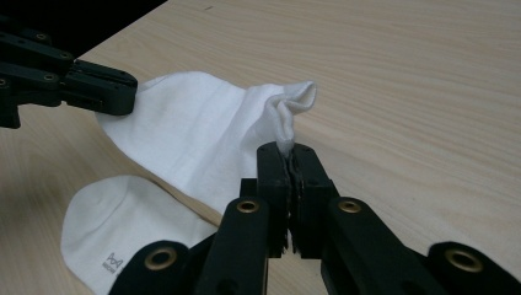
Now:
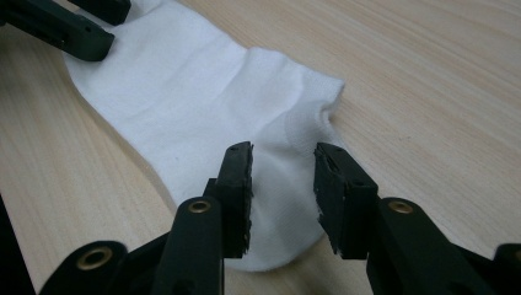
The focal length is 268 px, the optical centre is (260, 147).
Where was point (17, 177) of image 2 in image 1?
out of view
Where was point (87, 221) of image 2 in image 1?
out of view
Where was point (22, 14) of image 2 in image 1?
moved
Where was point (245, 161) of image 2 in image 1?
on the gripper
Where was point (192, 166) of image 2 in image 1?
out of view
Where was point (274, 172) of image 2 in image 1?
out of view
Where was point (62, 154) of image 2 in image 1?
out of view
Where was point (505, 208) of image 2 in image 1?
out of view
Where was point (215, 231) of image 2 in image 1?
on the gripper
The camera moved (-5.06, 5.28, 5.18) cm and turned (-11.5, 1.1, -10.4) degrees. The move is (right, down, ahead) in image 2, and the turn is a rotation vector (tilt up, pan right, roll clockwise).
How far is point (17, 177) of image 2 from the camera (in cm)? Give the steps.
In image 1: out of view, so can't triangulate
Depth ≈ 13.4 cm
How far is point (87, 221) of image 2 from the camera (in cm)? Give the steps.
In image 1: out of view, so can't triangulate
Depth ≈ 12.0 cm
